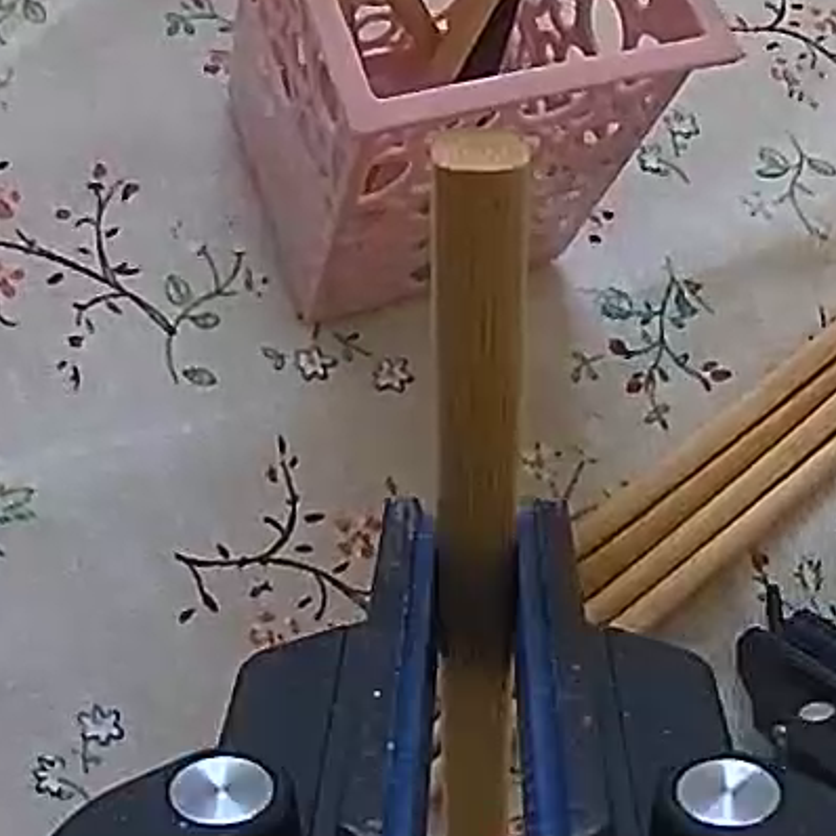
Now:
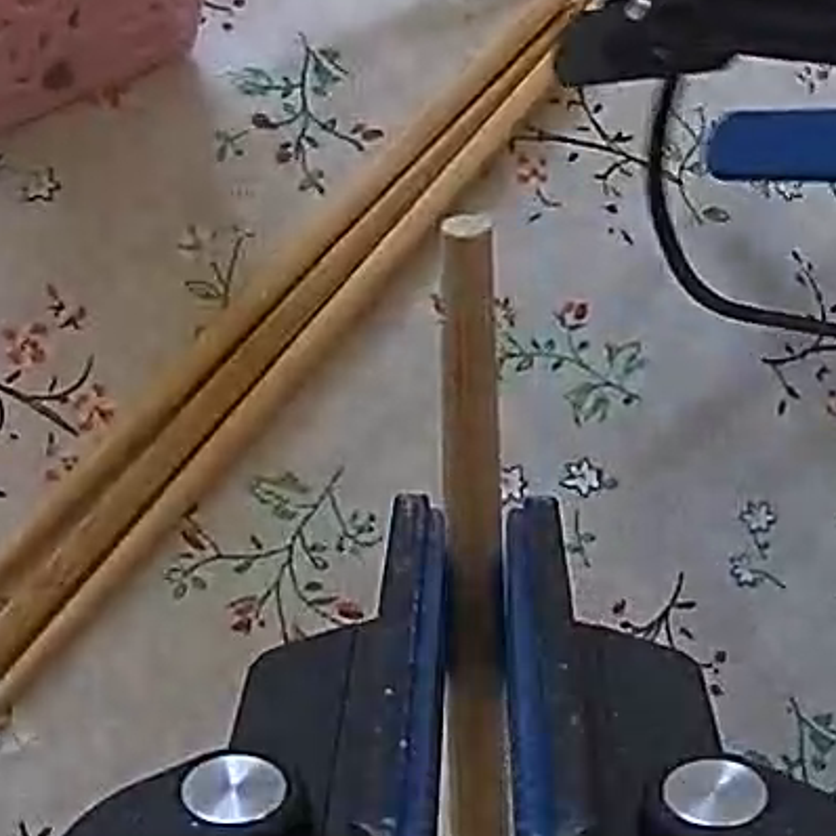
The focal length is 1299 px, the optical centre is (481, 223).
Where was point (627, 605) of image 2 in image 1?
out of view
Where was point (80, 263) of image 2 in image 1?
[422, 463]
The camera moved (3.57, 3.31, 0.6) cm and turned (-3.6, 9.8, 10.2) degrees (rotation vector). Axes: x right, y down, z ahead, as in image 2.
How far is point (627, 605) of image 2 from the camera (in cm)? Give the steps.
Same point in image 1: out of view, so can't triangulate
Depth by eye ≈ 28.6 cm
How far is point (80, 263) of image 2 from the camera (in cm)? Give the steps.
Same point in image 1: (422, 463)
Lens distortion: too large to triangulate
Depth by eye ≈ 28.4 cm
